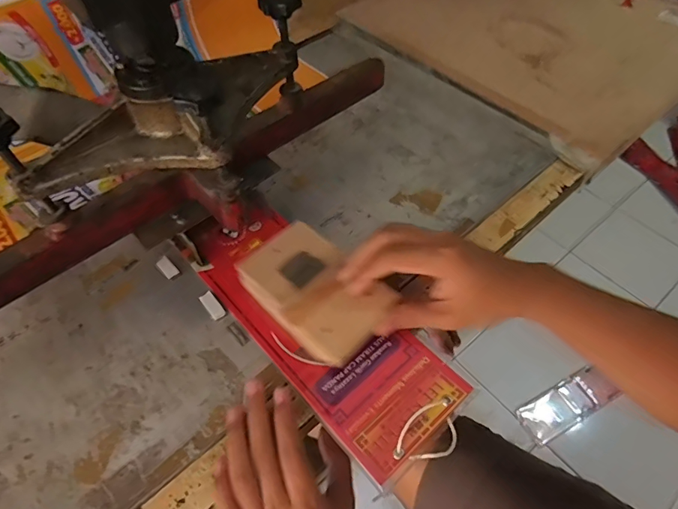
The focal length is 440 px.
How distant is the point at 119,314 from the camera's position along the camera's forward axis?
0.415 metres

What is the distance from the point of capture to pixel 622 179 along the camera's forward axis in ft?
5.772

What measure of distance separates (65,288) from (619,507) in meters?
0.646

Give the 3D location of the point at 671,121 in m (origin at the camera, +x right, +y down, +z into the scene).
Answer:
(1.510, -0.604, 2.007)

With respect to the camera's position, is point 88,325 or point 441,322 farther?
point 88,325

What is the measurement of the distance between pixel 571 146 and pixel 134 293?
20.55 inches

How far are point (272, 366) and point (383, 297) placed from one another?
0.113 meters

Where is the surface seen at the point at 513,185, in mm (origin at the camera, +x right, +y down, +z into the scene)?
(198, -79, 502)

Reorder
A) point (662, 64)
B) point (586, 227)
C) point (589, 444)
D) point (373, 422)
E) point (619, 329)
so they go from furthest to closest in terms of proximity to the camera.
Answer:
point (586, 227), point (589, 444), point (662, 64), point (619, 329), point (373, 422)

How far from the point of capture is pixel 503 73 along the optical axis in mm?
620

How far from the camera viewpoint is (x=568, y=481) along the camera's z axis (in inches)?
20.64

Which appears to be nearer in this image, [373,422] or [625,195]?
[373,422]

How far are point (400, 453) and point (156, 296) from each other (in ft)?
0.868

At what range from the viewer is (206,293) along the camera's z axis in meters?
0.415

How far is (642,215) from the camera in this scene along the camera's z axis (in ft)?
5.444

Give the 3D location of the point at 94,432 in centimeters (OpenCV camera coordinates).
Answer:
(-19.4, 14.2, 35.2)

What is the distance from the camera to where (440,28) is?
680mm

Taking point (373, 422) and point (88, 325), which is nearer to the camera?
point (373, 422)

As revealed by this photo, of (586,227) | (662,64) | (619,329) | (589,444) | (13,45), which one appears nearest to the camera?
(619,329)

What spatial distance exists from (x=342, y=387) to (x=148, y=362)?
6.75 inches

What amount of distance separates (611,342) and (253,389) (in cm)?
31.0

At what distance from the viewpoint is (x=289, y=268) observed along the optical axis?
0.392 metres

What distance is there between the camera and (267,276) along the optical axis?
0.390 m
